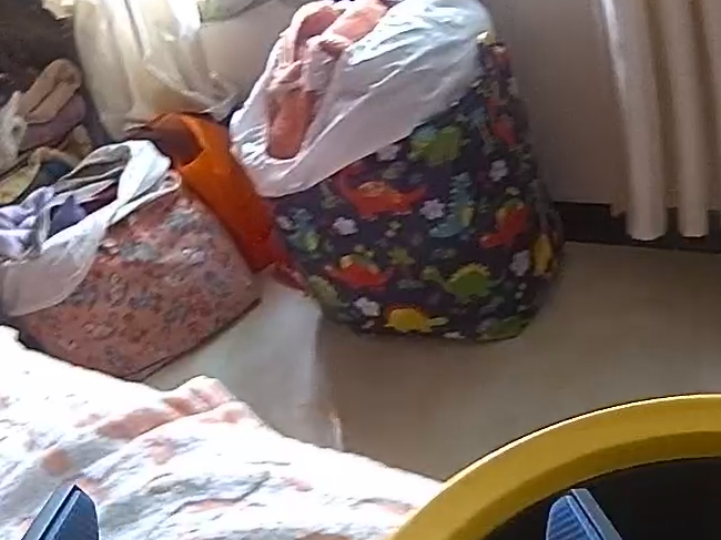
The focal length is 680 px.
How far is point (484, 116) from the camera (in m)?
1.03
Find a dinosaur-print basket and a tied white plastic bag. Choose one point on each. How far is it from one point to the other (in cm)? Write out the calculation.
Dinosaur-print basket: pixel (436, 235), depth ≈ 108.2 cm
Tied white plastic bag: pixel (417, 60), depth ≈ 96.1 cm
Offset in the image plane ≈ 25.7 cm
Depth offset = 108.2 - 96.1 = 12.1 cm
Total distance = √(offset in the image plane² + depth offset²) = √(25.7² + 12.1²) = 28.4 cm
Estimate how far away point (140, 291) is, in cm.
136.6
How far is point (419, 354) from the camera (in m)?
1.24
